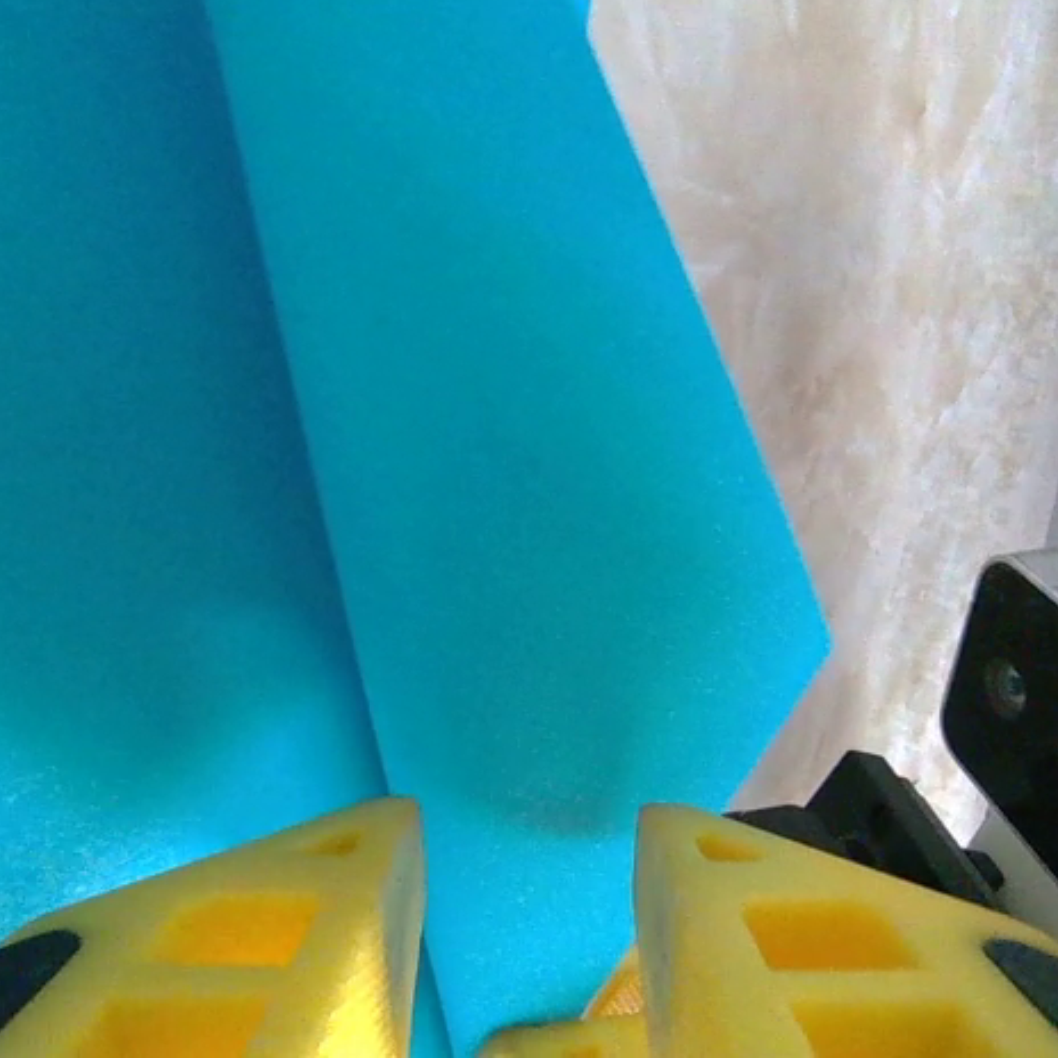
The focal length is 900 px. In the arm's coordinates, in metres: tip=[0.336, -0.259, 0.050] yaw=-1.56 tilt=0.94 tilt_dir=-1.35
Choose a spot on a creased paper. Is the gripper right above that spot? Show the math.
Creased paper: at (493, 420)
Going straight down, the gripper lands at: (336, 752)
Error right in the picture ≈ 0.010 m
Error up in the picture ≈ 0.042 m
Picture right, in the arm's axes = (cos(yaw), sin(yaw)) = (cos(-1.56), sin(-1.56)) = (0.011, -1.000)
Picture up, in the arm's axes = (-sin(yaw), cos(yaw)) = (1.000, 0.011)
Move = error right * picture right + error up * picture up = 0.010 * (0.011, -1.000) + 0.042 * (1.000, 0.011) = (0.042, -0.010) m
Goal = tip + move = (0.336, -0.259) + (0.042, -0.010) = (0.378, -0.269) m
Distance to move = sqrt(0.042^2 + (-0.010)^2) = 0.043 m
Lined up (within 0.02 m)? 0.043 >= 0.02, so no
